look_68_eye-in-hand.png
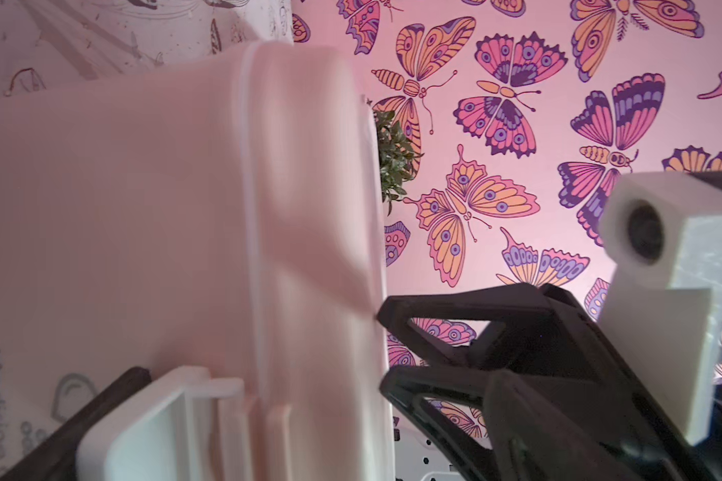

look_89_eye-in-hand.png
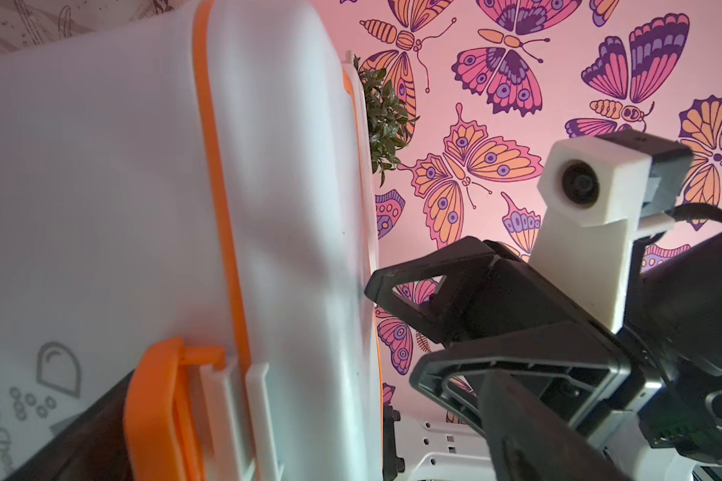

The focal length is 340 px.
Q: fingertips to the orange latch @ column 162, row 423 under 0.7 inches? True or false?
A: false
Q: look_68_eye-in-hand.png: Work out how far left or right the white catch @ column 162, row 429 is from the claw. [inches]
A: left 1.3 inches
